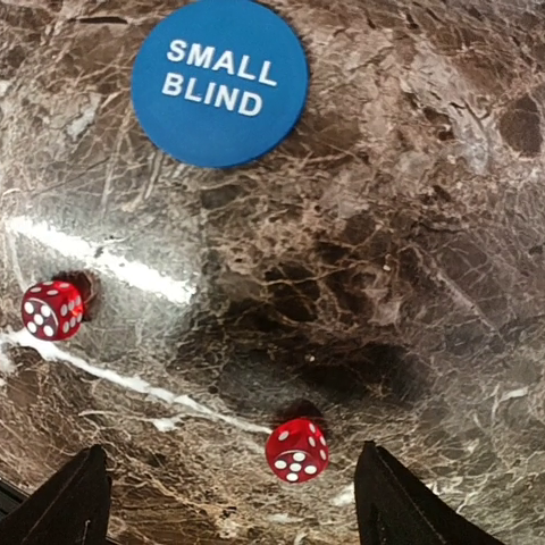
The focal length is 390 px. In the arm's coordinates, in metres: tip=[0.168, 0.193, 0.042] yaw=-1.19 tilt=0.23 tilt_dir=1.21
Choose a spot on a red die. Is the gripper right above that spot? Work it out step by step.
Red die: pixel (295, 449)
Spot straight below the gripper: (250, 400)
Error right in the picture ≈ 0.016 m
Error up in the picture ≈ -0.008 m
Picture right, in the arm's axes = (cos(yaw), sin(yaw)) = (cos(-1.19), sin(-1.19)) = (0.372, -0.928)
Picture up, in the arm's axes = (-sin(yaw), cos(yaw)) = (0.928, 0.372)
Move = error right * picture right + error up * picture up = 0.016 * (0.372, -0.928) + (-0.008) * (0.928, 0.372) = (-0.001, -0.018) m
New position = tip + move = (0.168, 0.193) + (-0.001, -0.018) = (0.167, 0.175) m
Length of the move = sqrt((-0.001)^2 + (-0.018)^2) = 0.018 m
Lined up (within 0.02 m)? 0.018 < 0.02, so yes
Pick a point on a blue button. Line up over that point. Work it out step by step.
Blue button: pixel (220, 80)
Spot straight below the gripper: (250, 400)
Error right in the picture ≈ -0.008 m
Error up in the picture ≈ 0.098 m
Picture right, in the arm's axes = (cos(yaw), sin(yaw)) = (cos(-1.19), sin(-1.19)) = (0.372, -0.928)
Picture up, in the arm's axes = (-sin(yaw), cos(yaw)) = (0.928, 0.372)
Move = error right * picture right + error up * picture up = -0.008 * (0.372, -0.928) + 0.098 * (0.928, 0.372) = (0.088, 0.044) m
New position = tip + move = (0.168, 0.193) + (0.088, 0.044) = (0.256, 0.237) m
Length of the move = sqrt(0.088^2 + 0.044^2) = 0.098 m
Lined up before the move (within 0.02 m)? 0.098 >= 0.02, so no
